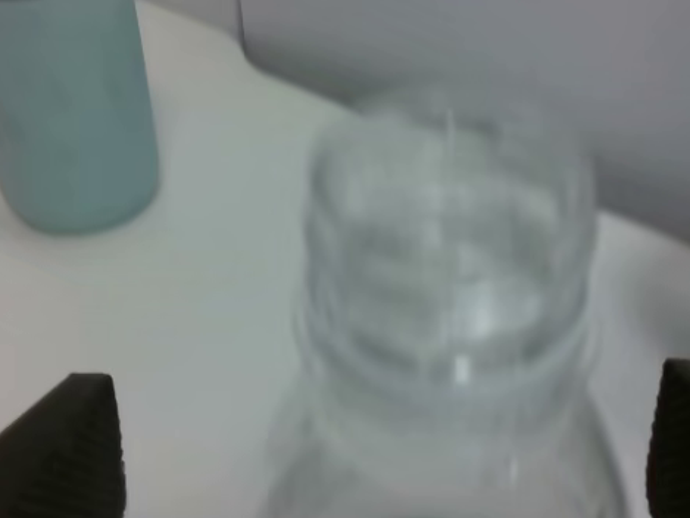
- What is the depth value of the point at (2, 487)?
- 9.6 cm
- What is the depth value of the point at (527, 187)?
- 40.2 cm
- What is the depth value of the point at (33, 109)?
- 32.5 cm
